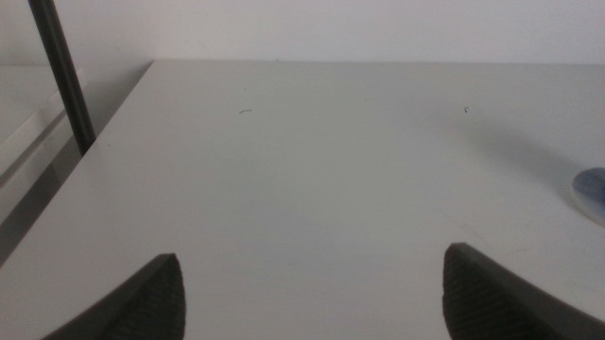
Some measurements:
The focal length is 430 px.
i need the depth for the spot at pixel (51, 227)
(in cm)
33.6
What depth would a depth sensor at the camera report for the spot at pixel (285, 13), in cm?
58.7
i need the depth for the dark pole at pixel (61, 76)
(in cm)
40.2
